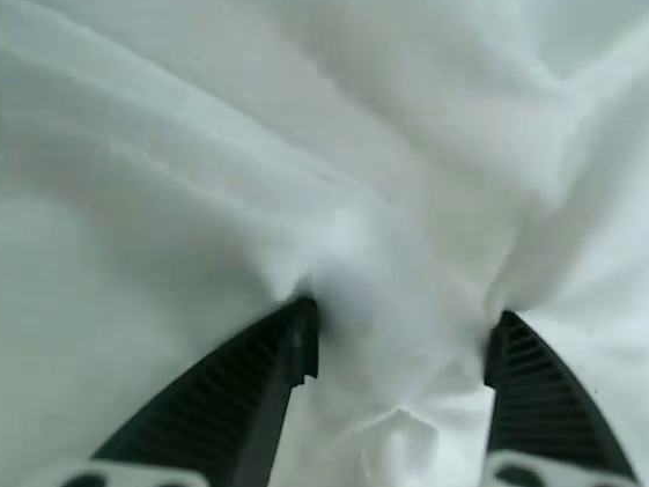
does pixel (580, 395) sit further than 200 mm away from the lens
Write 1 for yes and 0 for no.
0

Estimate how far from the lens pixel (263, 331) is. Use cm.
Around 11.9 cm.

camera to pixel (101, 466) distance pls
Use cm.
Around 7.8 cm.

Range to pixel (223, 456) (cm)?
Around 8.6 cm.

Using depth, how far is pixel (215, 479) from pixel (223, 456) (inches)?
Around 0.2 in.

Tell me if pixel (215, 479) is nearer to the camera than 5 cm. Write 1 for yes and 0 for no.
0

